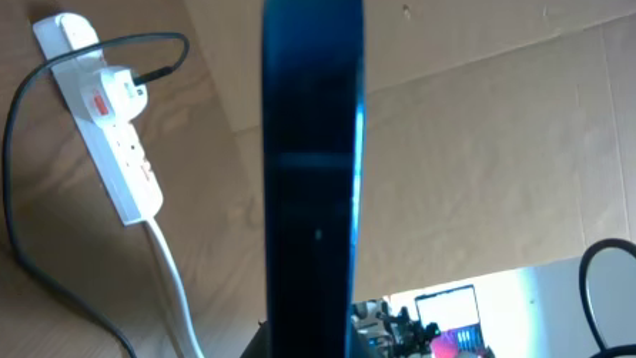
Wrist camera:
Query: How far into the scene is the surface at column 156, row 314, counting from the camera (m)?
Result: 0.480 m.
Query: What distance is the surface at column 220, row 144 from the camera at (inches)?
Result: 32.2 in.
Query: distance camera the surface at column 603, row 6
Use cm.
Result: 74.3 cm.
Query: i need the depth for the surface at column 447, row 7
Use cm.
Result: 77.3 cm.
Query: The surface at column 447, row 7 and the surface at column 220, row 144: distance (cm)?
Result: 45.0 cm.
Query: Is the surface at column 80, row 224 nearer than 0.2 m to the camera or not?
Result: No.
